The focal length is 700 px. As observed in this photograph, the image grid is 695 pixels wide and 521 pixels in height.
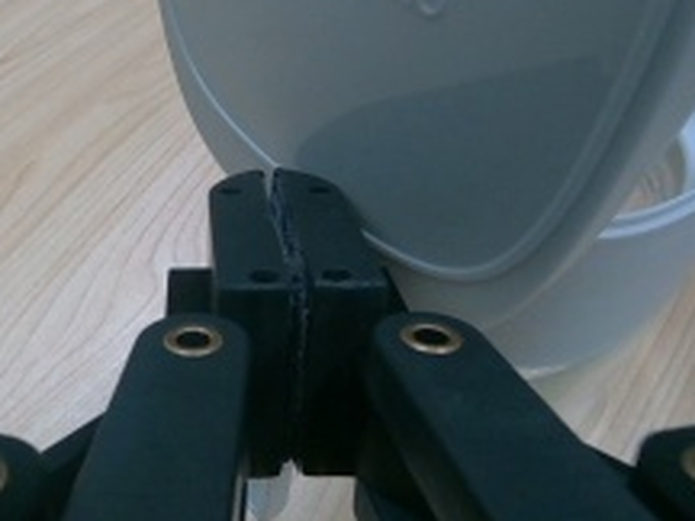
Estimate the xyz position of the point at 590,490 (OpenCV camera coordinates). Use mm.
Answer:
(19, 18, 60)

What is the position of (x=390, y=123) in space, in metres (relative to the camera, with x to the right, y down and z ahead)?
(0.005, -0.018, 0.096)

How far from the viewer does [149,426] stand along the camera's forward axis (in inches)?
2.42

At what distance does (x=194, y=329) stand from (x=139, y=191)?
0.606 ft

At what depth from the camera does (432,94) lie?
88 mm

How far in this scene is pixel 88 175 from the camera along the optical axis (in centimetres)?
25.3

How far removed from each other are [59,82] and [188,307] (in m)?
0.236

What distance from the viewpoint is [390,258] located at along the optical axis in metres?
0.105

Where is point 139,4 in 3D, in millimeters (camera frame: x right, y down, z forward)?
(-102, -126, 329)

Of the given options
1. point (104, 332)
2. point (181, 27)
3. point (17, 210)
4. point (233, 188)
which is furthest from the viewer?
point (17, 210)

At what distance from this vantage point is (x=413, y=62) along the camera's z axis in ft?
0.291

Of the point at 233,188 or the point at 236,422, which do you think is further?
the point at 233,188

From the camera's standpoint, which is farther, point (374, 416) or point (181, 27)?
point (181, 27)

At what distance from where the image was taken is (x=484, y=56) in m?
0.081

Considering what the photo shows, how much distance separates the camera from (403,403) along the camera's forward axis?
0.071m

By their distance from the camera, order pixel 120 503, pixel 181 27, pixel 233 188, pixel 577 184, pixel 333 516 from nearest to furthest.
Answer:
pixel 120 503 → pixel 577 184 → pixel 233 188 → pixel 181 27 → pixel 333 516

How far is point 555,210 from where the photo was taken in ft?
0.268

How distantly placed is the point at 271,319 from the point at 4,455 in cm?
3.5

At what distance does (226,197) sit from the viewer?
0.109 m

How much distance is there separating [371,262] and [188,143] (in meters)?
0.194

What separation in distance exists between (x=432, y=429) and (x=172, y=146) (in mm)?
222

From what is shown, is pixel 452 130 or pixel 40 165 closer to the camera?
pixel 452 130
